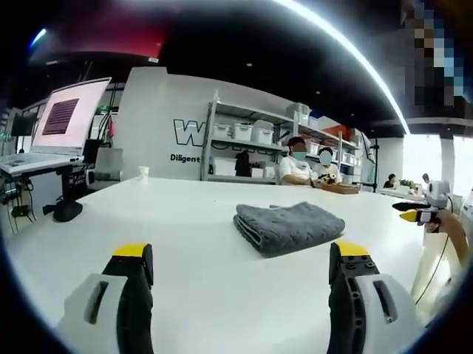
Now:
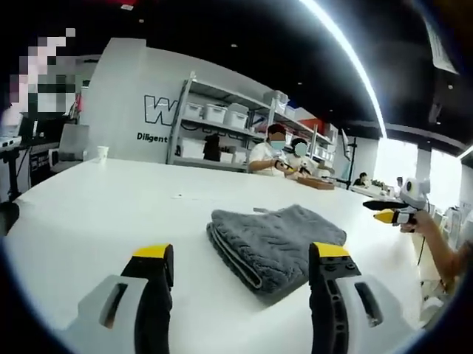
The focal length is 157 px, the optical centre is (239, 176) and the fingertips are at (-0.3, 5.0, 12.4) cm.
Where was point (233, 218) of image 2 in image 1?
[251, 209]
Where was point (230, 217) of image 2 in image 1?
[249, 208]
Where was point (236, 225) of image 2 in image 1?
[253, 213]
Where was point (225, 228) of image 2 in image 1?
[244, 213]
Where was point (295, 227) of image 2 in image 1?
[298, 215]
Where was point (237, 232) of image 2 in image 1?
[252, 215]
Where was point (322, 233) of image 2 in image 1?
[320, 219]
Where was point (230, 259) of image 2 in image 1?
[246, 232]
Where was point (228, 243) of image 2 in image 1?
[245, 222]
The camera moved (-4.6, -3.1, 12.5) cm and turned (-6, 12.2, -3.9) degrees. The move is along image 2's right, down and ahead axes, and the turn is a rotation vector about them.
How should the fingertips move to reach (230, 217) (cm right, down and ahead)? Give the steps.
Same point in image 1: (249, 208)
Lens distortion: small
Without the rotation = (249, 208) rotated by (6, -12.2, 3.9) degrees = (214, 191)
Parallax in y = 191 - 217 = -26 px
Pixels from centre = 191 - 176 = 15 px
Depth = (focal length · move down - pixels from centre · move ahead) / parallax = (157 · (-3.1) - 15 · 12.5) / (-26) = (-486.7 - 187.5) / (-26) = -674.2 / (-26) = 25.9 cm
Right of the camera = (x - centre x) · depth / focal length = (230 - 239) · 25.9 / 157 = -1.5 cm
Down from the camera = (y - centre y) · depth / focal length = (217 - 176) · 25.9 / 157 = 6.8 cm
Offset = (right, down, depth) - fingertips = (-1.5, 6.8, 25.9) - (-0.3, 5.0, 12.4) = (-1.2, 1.8, 13.5) cm
Between the fingers? no
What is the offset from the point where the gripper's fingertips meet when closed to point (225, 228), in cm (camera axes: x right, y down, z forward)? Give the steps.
Same point in image 1: (244, 213)
Lens distortion: small
Without the rotation = (244, 213) rotated by (6, -12.2, 3.9) degrees = (208, 196)
Parallax in y = 196 - 228 = -32 px
Pixels from centre = 196 - 176 = 20 px
Depth = (focal length · move down - pixels from centre · move ahead) / parallax = (157 · (-3.1) - 20 · 12.5) / (-32) = (-486.7 - 250) / (-32) = -736.7 / (-32) = 23.0 cm
Right of the camera ≈ -2.1 cm
Down from the camera ≈ 7.9 cm
Offset = (right, down, depth) - fingertips = (-2.1, 7.9, 23.0) - (-0.3, 5.0, 12.4) = (-1.8, 2.9, 10.6) cm
Between the fingers? no
